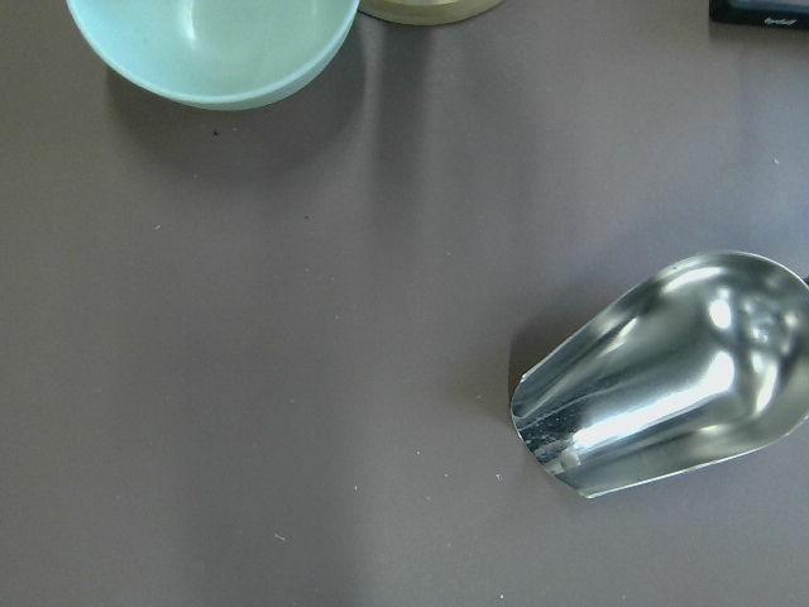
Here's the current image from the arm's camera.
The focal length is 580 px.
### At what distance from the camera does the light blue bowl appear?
around 30.5cm

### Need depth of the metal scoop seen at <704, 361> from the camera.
around 29.5cm

